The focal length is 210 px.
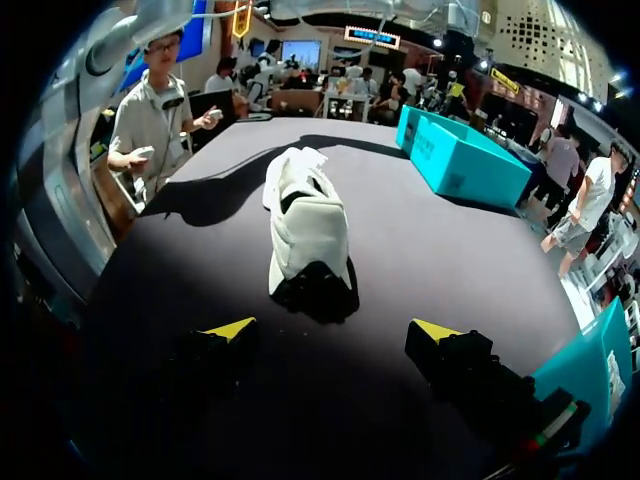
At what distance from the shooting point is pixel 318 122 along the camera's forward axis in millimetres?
754

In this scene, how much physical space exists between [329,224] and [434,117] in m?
0.73

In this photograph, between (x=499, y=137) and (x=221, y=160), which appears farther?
(x=499, y=137)

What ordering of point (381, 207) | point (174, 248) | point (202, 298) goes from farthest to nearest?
point (381, 207)
point (174, 248)
point (202, 298)

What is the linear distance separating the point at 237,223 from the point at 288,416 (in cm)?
26.9

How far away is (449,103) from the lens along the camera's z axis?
289.9cm

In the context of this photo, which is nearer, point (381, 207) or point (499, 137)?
point (381, 207)

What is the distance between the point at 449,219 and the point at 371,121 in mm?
2782

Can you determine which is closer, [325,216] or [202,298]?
[325,216]

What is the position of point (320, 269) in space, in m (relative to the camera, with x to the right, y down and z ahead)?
(-0.011, 0.019, 0.170)

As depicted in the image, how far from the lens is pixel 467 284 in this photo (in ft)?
0.86

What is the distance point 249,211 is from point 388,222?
229 millimetres

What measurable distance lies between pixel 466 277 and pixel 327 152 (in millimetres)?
443

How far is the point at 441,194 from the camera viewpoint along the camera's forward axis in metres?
0.43

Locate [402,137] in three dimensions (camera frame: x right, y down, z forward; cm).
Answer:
(22.4, -35.5, 60.1)

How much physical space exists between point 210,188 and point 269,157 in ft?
0.57

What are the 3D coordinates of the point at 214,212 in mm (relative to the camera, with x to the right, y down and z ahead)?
(-203, -57, 315)

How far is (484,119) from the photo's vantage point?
128.13 inches

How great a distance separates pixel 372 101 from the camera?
2404mm

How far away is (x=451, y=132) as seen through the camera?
62.9 cm

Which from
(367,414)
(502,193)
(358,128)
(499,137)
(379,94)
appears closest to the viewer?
(367,414)

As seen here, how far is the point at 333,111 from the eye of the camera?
2349mm

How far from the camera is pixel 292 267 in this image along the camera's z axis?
0.17m
